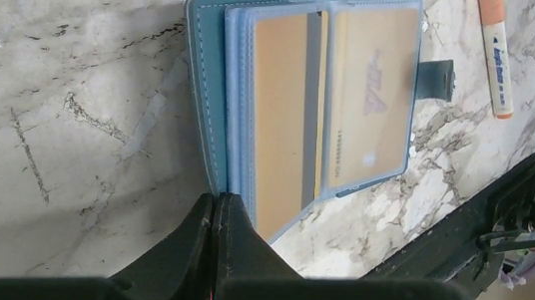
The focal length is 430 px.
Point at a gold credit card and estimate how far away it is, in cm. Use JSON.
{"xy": [373, 34], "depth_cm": 16.8}
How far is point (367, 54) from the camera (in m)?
0.169
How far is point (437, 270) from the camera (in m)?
0.354
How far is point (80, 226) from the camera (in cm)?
14.7
